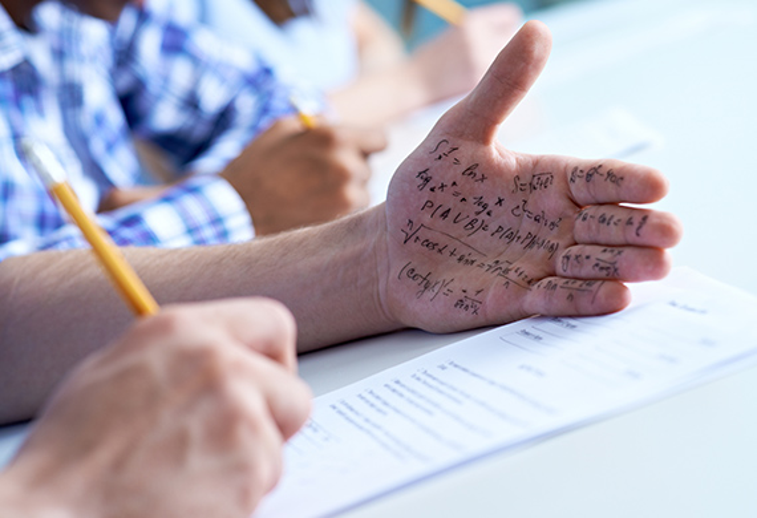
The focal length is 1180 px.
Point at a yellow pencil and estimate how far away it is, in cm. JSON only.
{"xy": [90, 230], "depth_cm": 47.5}
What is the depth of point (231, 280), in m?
0.63
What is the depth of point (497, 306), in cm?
56.5
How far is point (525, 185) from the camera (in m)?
0.58
